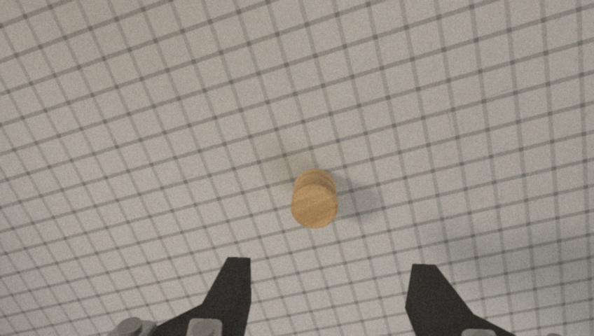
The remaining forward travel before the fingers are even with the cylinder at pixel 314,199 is 0.061 metres.
